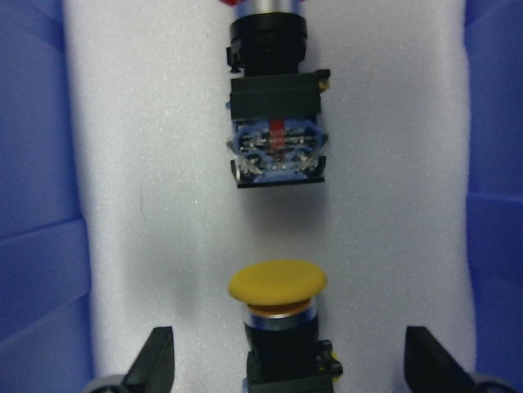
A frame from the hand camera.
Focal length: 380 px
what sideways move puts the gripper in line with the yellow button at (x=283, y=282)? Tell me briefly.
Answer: Around 0.2 inches to the left.
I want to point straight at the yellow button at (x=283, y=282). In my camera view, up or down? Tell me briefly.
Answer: Up.
